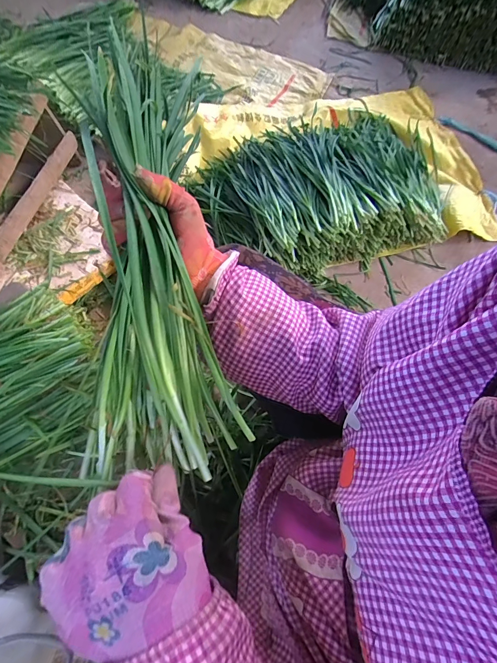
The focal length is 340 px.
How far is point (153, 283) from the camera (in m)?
0.26
